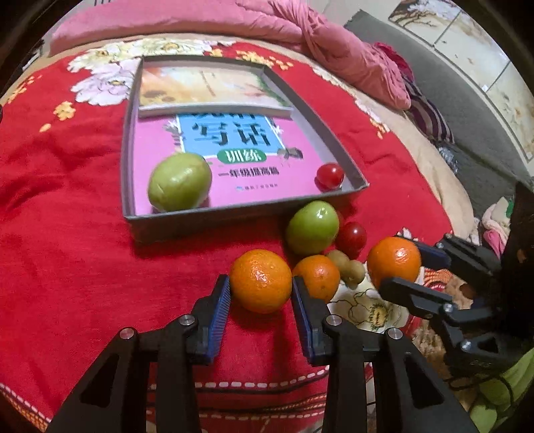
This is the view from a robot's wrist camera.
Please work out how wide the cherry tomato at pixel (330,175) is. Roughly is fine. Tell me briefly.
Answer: Measured across, the cherry tomato at pixel (330,175) comes to 3 cm.
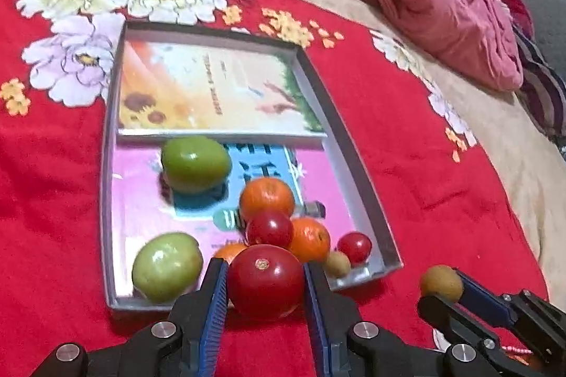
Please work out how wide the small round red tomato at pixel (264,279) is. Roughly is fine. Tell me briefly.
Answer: Measured across, the small round red tomato at pixel (264,279) comes to 3 cm.
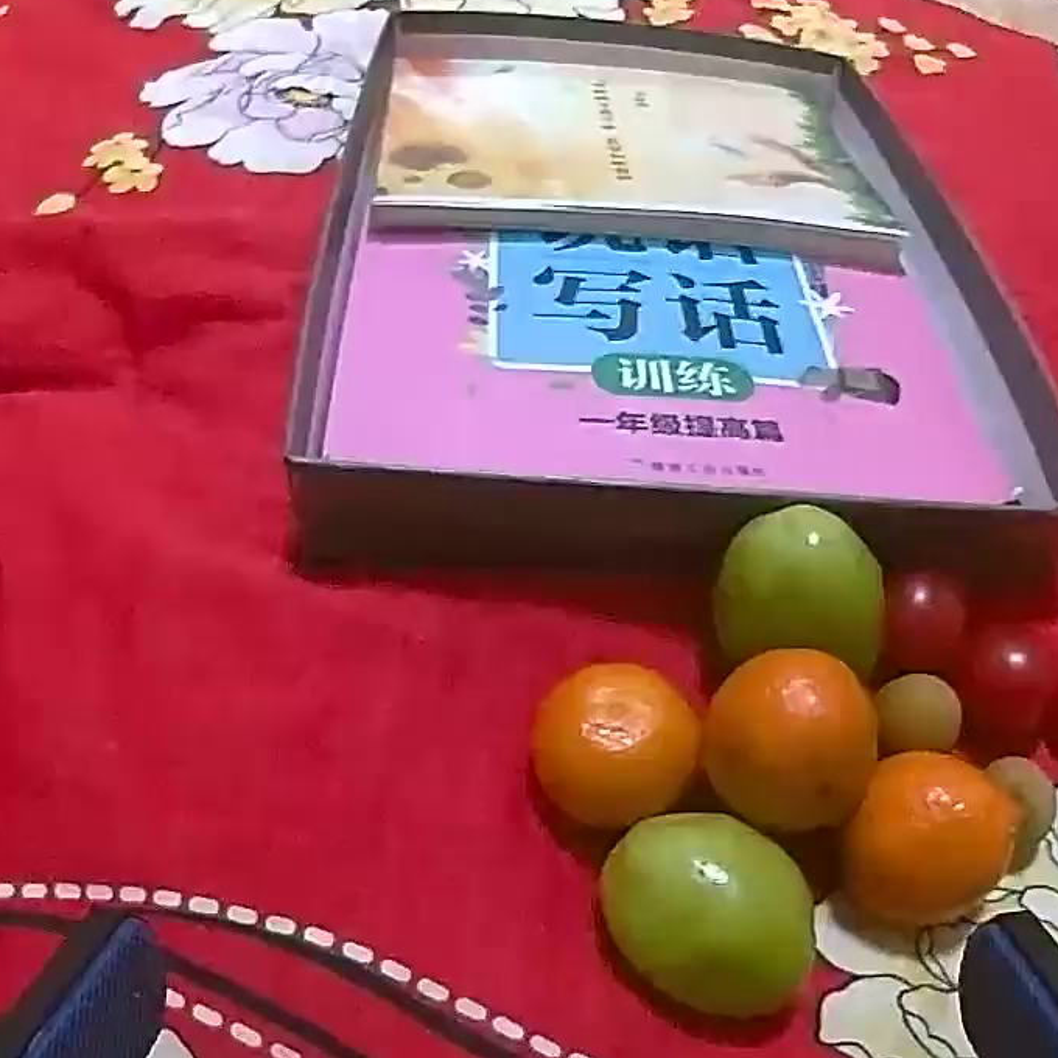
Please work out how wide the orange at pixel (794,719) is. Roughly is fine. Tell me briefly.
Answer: Measured across, the orange at pixel (794,719) comes to 4 cm.
